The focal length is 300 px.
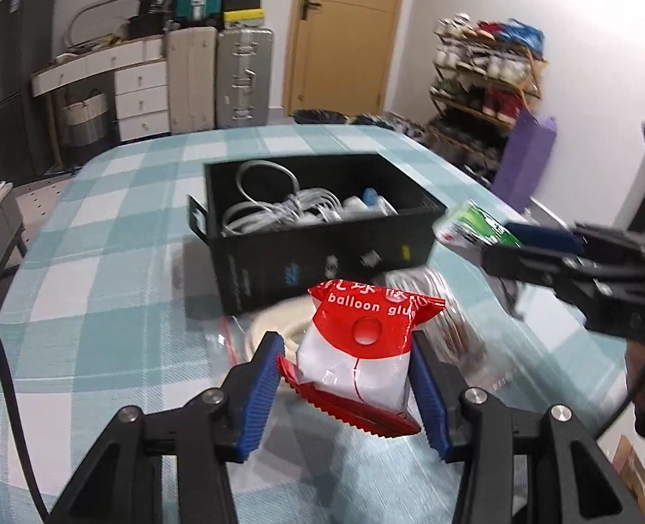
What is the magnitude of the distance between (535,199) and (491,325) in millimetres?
1546

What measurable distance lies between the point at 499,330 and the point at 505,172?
1.344 metres

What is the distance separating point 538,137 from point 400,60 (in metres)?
1.669

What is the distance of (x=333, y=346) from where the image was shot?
112mm

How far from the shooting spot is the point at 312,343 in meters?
0.114

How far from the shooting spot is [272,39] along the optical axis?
1.422 meters

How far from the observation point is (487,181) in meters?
1.396

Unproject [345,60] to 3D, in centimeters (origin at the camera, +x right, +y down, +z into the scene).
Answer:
(15.6, -166.3, 207.7)

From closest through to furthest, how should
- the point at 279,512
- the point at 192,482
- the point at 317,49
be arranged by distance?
the point at 192,482 < the point at 279,512 < the point at 317,49

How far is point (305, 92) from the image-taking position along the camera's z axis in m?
2.184

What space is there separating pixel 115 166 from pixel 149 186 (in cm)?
14.2

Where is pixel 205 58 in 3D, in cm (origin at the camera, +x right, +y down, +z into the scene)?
(-71.4, -118.7, 137.8)

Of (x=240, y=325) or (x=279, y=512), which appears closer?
(x=279, y=512)

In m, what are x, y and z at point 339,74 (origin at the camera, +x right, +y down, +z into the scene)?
(0.116, -1.557, 2.152)

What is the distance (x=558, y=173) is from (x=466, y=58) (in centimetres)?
81.2

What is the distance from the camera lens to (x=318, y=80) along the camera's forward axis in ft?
7.028

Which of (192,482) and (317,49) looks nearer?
(192,482)

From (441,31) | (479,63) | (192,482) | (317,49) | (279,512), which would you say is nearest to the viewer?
(192,482)

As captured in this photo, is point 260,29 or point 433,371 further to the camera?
point 260,29

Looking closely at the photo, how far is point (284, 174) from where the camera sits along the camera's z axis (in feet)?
0.901

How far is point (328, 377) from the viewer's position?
104 millimetres

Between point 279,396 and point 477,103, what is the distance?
172.6 centimetres

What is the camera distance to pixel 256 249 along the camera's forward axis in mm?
177
